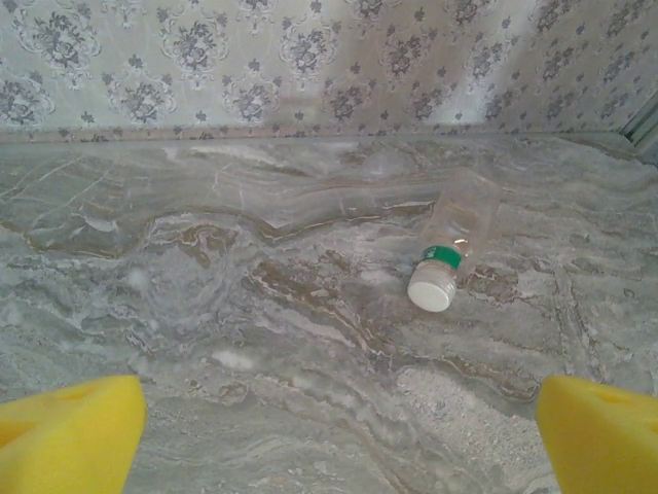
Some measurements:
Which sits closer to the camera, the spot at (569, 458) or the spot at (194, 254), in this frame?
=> The spot at (569, 458).
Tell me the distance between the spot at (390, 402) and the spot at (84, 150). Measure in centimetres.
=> About 39.0 cm.
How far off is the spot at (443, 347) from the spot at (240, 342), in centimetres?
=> About 18.0 cm.
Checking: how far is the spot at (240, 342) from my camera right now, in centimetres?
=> About 33.0 cm.
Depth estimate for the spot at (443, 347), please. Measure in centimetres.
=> About 36.5 cm.
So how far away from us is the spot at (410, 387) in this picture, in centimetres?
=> About 33.6 cm.
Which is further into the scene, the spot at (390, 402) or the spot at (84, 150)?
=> The spot at (84, 150).
